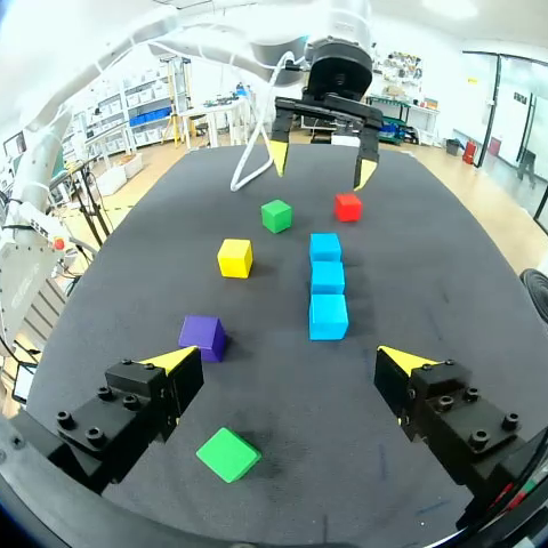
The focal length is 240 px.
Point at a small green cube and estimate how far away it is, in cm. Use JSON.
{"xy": [230, 457], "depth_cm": 11.1}
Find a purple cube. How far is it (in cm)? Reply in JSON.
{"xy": [202, 331], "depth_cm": 17.9}
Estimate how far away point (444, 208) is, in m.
0.40
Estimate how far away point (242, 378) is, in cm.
18.2
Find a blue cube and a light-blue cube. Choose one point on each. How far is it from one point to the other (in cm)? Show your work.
Blue cube: pixel (327, 279), depth ≈ 22.6 cm
Light-blue cube: pixel (329, 314), depth ≈ 19.7 cm
Difference across the image ≈ 2.8 cm
Depth difference = 22.6 − 19.7 = 2.9 cm
Straight-line distance = √(difference across the image² + depth difference²) = √(2.8² + 2.9²) = 4.0 cm
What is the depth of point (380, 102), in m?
3.23
